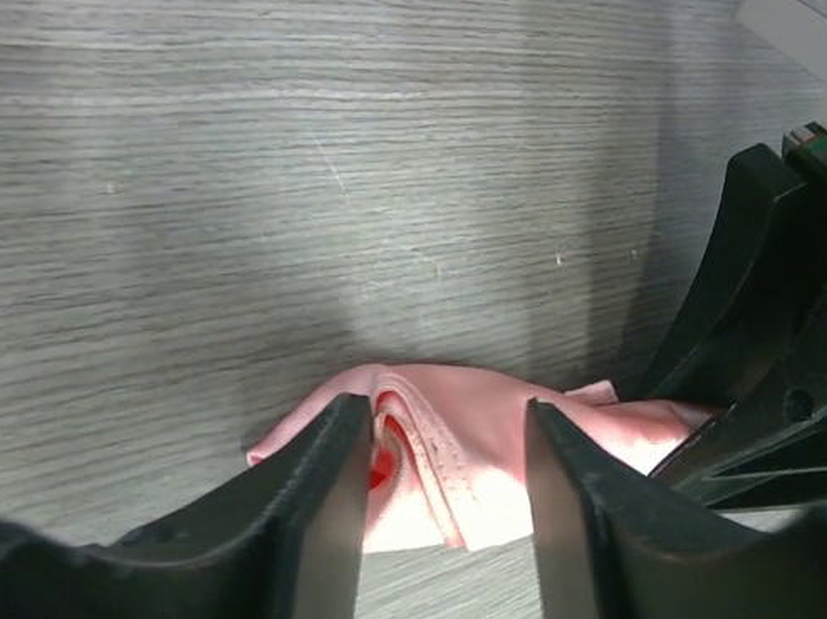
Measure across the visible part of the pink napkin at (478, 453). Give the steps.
True size ≈ 5.0 cm
Endpoints: (478, 369), (478, 547)
Size in the image = 547 - 369 = 178 px
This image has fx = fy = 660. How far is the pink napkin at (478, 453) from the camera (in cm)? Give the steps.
Distance from the camera = focal length × true size / size in the image = 660 × 5.0 / 178 = 18.5 cm
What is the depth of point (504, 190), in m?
0.194
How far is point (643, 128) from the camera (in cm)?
21.8
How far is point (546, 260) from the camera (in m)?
0.209
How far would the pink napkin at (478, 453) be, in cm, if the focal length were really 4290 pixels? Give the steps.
Distance from the camera = focal length × true size / size in the image = 4290 × 5.0 / 178 = 120.5 cm
